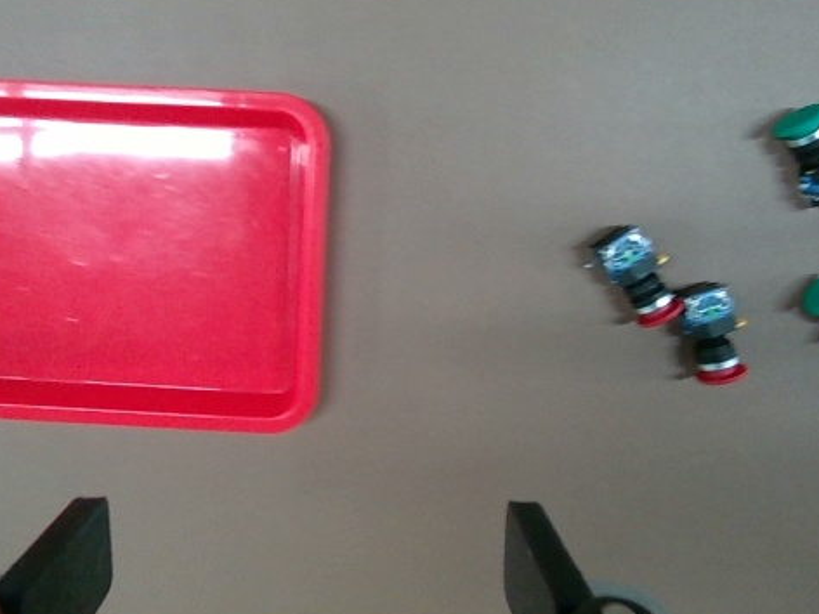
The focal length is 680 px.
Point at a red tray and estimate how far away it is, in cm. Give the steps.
Pixel: (108, 248)
Edge pixels: (93, 422), (108, 88)
Apparent size = sqrt((108 - 93)^2 + (422 - 88)^2) = 334 px
Physical size ≈ 26.1 cm
Distance from the camera = focal length * physical size / apparent size = 680 * 26.1 / 334 = 53.1 cm
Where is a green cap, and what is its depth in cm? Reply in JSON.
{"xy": [799, 124], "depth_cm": 50.1}
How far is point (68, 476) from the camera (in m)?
0.58
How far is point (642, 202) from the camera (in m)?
0.54
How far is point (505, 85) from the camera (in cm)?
52.2
